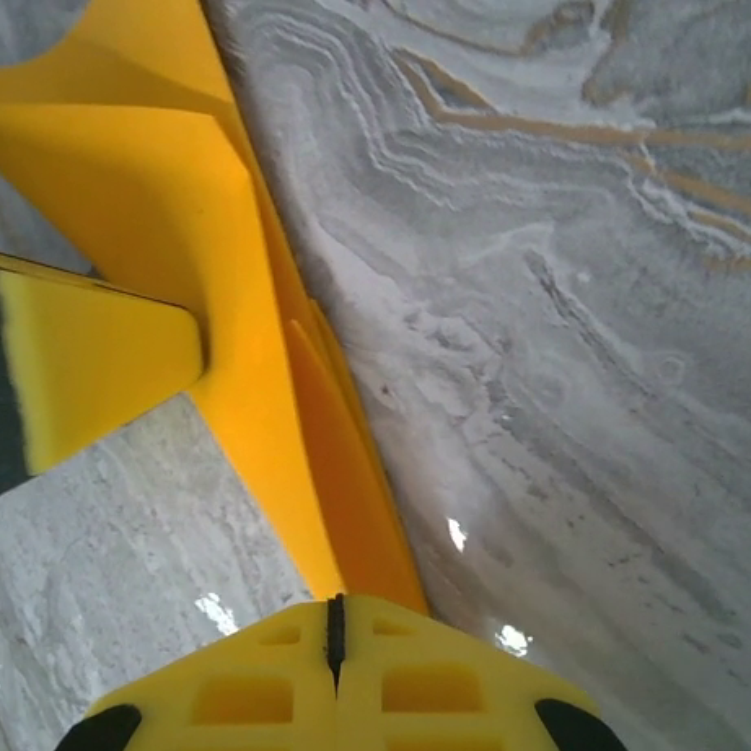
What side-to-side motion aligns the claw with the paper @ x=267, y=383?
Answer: 0.012 meters left
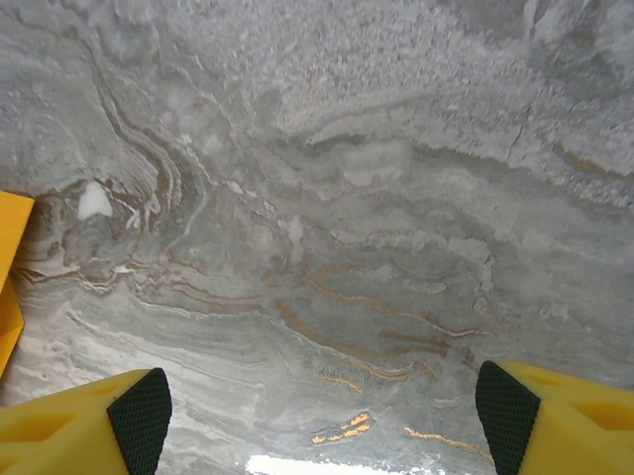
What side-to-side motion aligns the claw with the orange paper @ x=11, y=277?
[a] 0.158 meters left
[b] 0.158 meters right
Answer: a
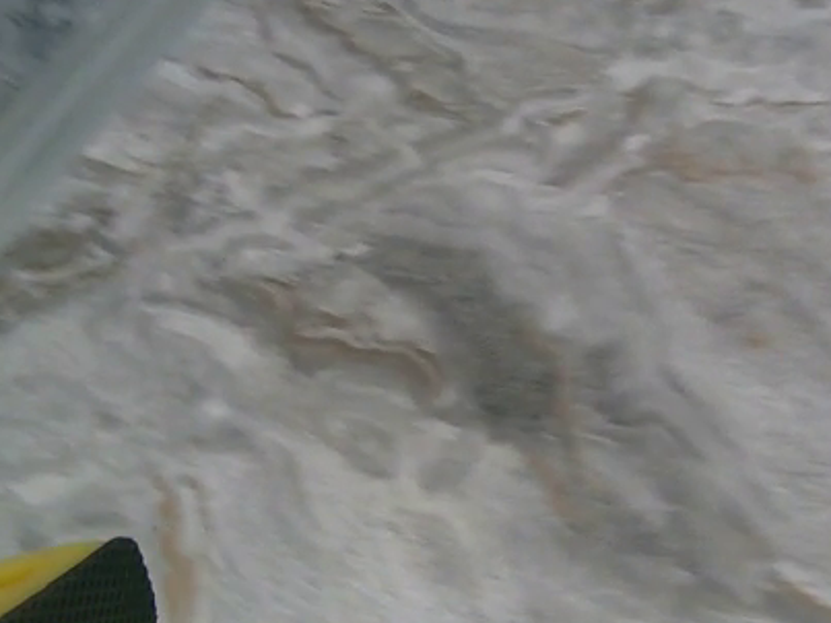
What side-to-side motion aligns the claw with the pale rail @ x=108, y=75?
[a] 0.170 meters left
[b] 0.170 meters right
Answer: a
